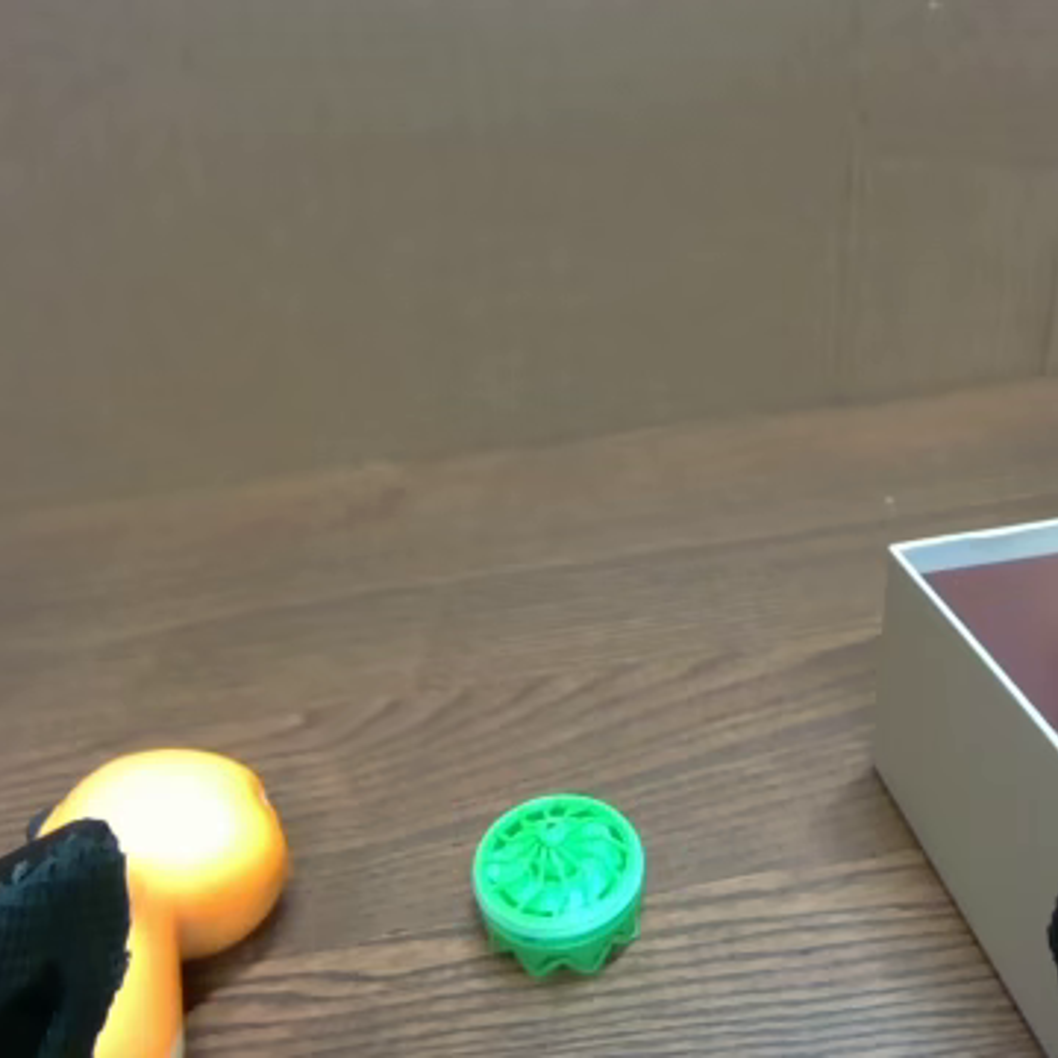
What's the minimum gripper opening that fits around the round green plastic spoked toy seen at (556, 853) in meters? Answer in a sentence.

Side to side, the width of the round green plastic spoked toy seen at (556, 853) is about 0.049 m.

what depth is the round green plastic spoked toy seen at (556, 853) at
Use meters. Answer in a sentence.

In this image, the depth of the round green plastic spoked toy seen at (556, 853) is roughly 0.287 m.

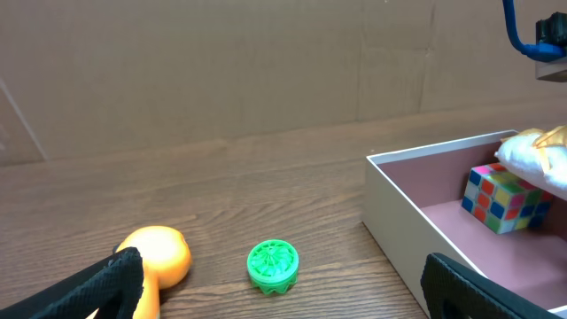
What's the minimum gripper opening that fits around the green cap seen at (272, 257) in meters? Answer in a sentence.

Side to side, the width of the green cap seen at (272, 257) is about 0.048 m.

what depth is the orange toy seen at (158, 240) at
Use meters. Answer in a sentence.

In this image, the depth of the orange toy seen at (158, 240) is roughly 0.271 m.

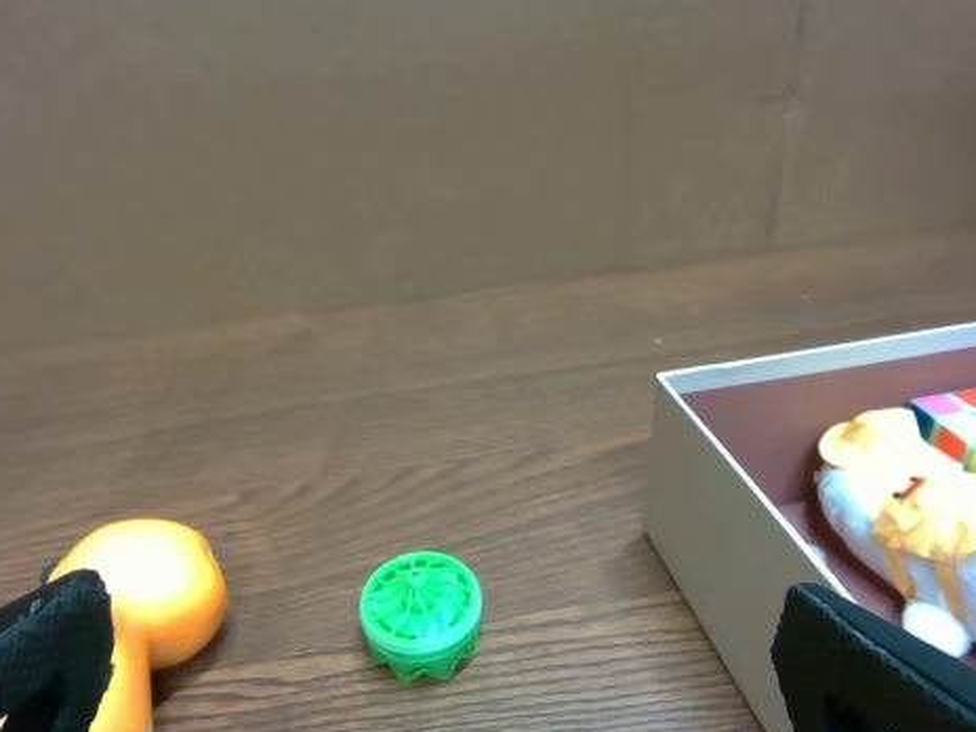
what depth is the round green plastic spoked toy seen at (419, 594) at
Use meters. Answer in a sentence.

In this image, the depth of the round green plastic spoked toy seen at (419, 594) is roughly 0.288 m.

